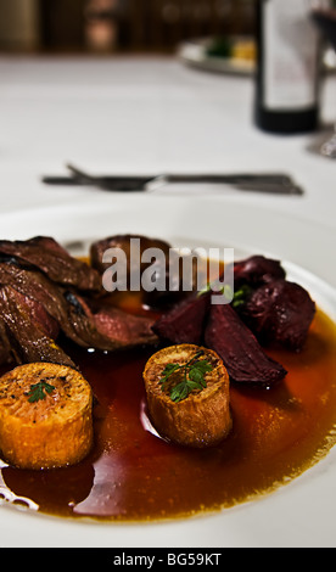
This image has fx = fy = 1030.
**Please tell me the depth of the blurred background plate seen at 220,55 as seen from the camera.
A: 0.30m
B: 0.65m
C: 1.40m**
C

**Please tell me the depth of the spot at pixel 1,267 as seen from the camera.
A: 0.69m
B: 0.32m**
A

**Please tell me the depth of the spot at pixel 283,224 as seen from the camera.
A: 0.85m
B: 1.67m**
A

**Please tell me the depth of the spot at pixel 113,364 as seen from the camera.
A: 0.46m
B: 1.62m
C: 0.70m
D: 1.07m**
C

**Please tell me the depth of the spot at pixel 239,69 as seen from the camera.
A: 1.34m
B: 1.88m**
A

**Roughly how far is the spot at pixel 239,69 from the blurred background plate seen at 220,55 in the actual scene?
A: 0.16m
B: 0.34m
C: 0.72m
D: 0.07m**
D

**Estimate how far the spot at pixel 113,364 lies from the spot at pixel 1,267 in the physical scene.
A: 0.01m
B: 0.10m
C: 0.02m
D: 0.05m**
B

